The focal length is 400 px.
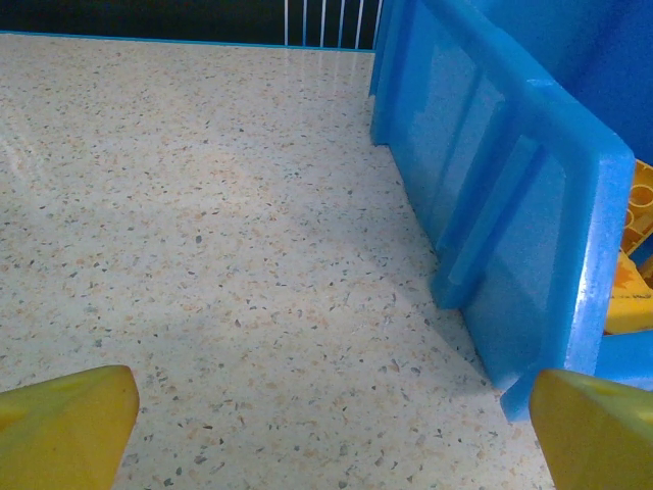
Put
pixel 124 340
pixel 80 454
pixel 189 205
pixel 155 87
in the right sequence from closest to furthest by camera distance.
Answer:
pixel 80 454
pixel 124 340
pixel 189 205
pixel 155 87

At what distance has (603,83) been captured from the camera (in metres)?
0.251

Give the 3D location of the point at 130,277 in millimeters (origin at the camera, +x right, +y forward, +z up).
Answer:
(-97, 196, -16)

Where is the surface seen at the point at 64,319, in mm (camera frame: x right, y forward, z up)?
(-119, 178, -34)

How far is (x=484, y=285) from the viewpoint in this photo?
16.4cm

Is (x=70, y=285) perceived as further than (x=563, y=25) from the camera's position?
No

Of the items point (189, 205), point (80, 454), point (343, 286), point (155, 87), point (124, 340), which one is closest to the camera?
point (80, 454)

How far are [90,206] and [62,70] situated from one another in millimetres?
173

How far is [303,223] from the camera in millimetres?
229

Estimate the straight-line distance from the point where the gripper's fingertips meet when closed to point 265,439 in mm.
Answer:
76

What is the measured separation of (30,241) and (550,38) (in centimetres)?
34.0

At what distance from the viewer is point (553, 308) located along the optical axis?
11.5 centimetres

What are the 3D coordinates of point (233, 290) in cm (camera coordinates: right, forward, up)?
(-4.6, 19.5, -2.3)

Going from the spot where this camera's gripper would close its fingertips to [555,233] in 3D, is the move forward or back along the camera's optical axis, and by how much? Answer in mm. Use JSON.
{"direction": "forward", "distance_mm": 21}

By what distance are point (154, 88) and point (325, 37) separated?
0.621ft

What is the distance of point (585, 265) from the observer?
0.104 metres

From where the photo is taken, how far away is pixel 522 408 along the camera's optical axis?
0.136 meters

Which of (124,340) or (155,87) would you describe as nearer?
(124,340)

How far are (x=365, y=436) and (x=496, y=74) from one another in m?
0.141

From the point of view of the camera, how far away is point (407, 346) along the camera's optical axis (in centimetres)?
18.2

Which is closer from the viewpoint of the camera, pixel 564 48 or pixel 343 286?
pixel 343 286

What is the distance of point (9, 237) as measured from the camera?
0.678 feet

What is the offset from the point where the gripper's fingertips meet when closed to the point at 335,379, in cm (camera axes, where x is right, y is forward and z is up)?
(0.2, 7.6, -2.3)

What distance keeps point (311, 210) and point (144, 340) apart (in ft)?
0.371

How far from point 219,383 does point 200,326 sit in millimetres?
29

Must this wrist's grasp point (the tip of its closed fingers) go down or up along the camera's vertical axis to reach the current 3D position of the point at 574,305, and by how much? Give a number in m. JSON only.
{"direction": "up", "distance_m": 0.017}

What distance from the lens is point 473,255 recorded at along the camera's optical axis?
0.157m
